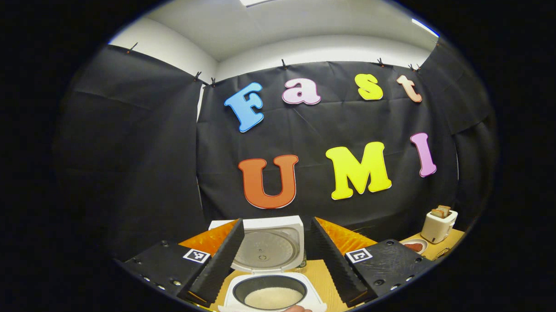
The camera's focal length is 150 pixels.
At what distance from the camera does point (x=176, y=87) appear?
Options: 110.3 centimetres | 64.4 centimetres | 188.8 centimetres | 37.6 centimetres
64.4 centimetres
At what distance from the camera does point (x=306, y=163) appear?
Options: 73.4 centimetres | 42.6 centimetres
73.4 centimetres
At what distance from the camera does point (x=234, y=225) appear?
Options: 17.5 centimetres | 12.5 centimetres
12.5 centimetres
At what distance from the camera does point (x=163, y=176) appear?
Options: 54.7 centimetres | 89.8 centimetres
54.7 centimetres
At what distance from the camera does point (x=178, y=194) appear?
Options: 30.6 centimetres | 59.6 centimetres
59.6 centimetres
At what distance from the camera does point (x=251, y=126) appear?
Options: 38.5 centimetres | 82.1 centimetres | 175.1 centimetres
82.1 centimetres
